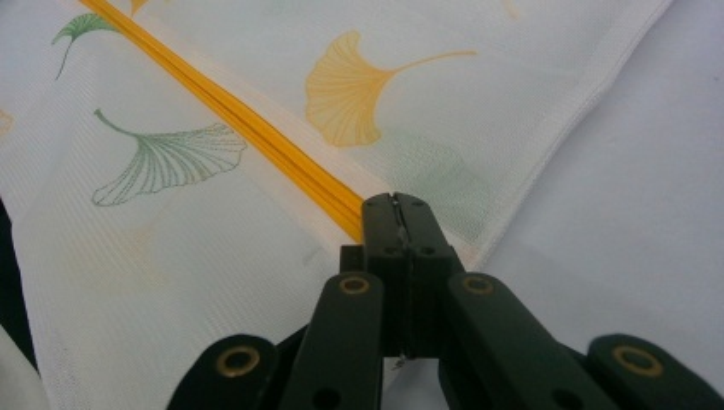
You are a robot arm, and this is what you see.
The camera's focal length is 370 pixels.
real distance the spot at <612, 209> to the spot at <48, 183>: 205 millimeters
spatial distance the spot at <545, 98> to the spot at <542, 134>: 12 millimeters
the spot at <145, 363> z-depth: 101 millimeters
the spot at <159, 19> camera distance: 190 millimeters
